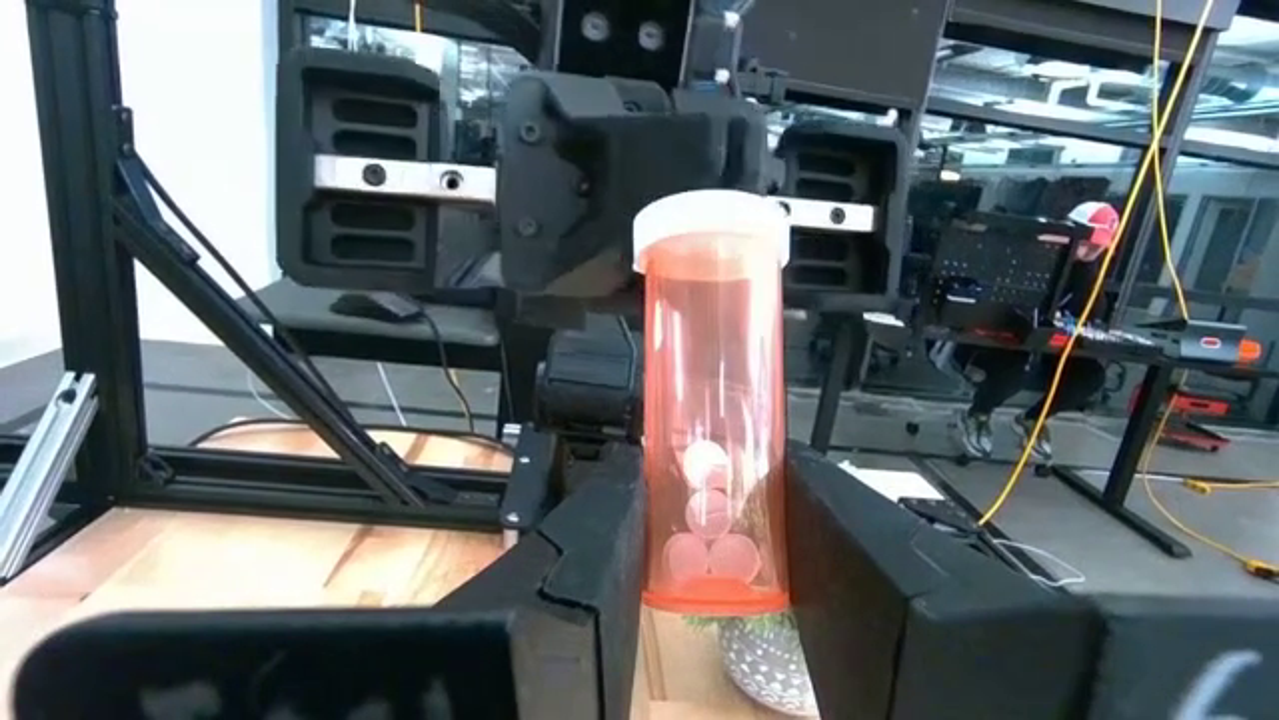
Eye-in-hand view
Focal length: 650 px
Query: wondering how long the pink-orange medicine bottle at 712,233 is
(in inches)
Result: 2.4 in
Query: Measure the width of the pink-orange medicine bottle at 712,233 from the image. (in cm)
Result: 2.1 cm
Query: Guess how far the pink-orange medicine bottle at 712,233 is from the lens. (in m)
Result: 0.099 m
